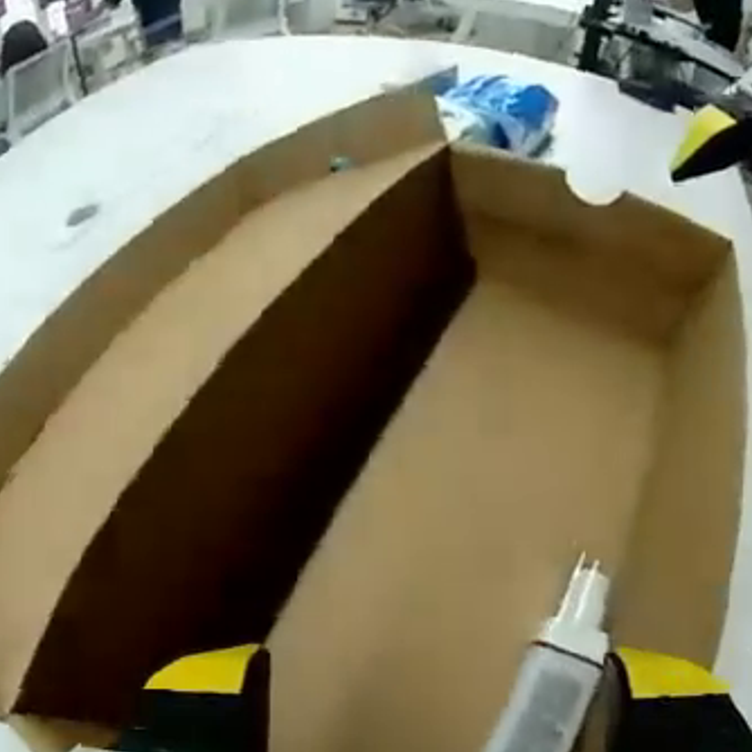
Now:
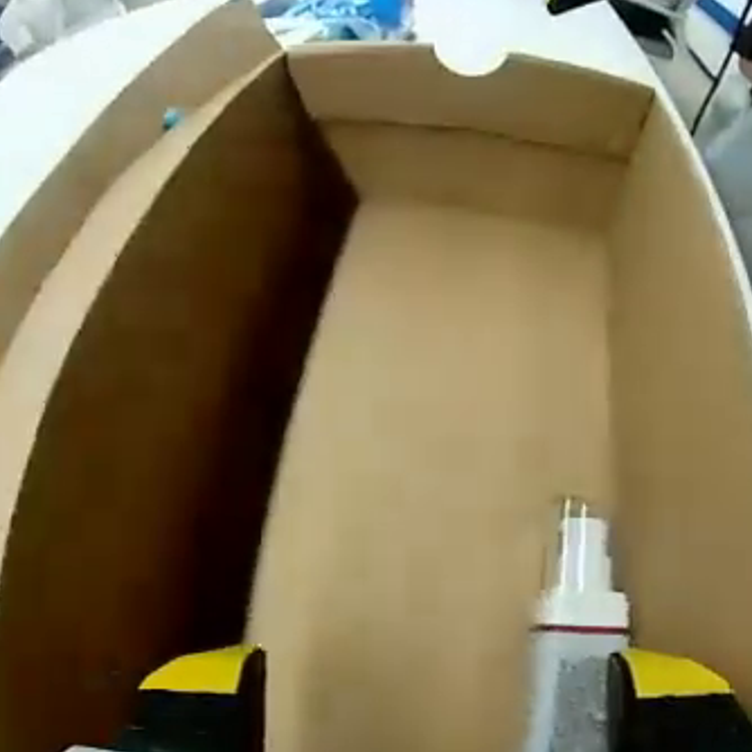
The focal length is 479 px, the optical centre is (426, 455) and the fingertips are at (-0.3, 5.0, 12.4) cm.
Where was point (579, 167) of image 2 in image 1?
[658, 293]
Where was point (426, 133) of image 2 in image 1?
[544, 238]
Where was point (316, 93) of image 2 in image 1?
[465, 185]
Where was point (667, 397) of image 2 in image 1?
[679, 490]
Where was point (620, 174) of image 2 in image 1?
[688, 306]
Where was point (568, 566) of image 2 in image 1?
[569, 604]
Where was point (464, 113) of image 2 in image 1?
[578, 231]
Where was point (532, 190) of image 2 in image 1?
[617, 302]
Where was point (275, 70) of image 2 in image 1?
[438, 157]
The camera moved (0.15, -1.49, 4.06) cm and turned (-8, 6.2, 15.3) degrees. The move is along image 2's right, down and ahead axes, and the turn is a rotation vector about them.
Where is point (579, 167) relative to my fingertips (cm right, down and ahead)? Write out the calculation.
In image 1: (658, 293)
Lens distortion: too large to triangulate
Estimated depth: about 17.7 cm
Right of the camera: about 6.8 cm
Down from the camera: about -12.8 cm
From the fingertips = (right, down, depth) - fingertips = (6.8, -12.8, 17.7) - (-0.3, 5.0, 12.4) = (7.1, -17.8, 5.3) cm
Between the fingers? no
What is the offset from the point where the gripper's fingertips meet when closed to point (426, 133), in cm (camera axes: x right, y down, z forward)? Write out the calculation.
In image 1: (544, 238)
Lens distortion: too large to triangulate
Estimated depth: about 17.4 cm
Right of the camera: about 0.0 cm
Down from the camera: about -14.0 cm
From the fingertips = (right, down, depth) - fingertips = (0.0, -14.0, 17.4) - (-0.3, 5.0, 12.4) = (0.3, -19.0, 5.0) cm
Between the fingers? no
